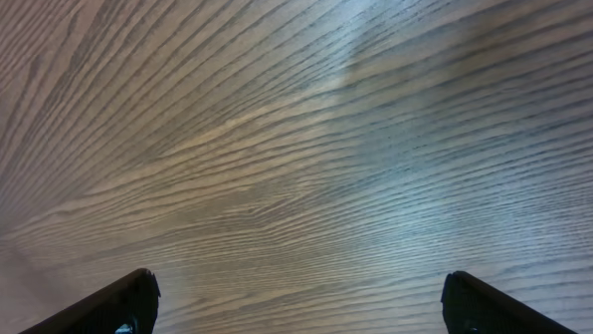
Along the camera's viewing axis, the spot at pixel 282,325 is 34 centimetres out.
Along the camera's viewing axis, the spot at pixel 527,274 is 21 centimetres out.
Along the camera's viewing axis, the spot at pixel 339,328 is 31 centimetres out.
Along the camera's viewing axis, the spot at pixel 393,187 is 21 centimetres out.
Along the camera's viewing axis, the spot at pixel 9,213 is 44 centimetres out.
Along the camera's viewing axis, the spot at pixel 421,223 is 22 centimetres out.
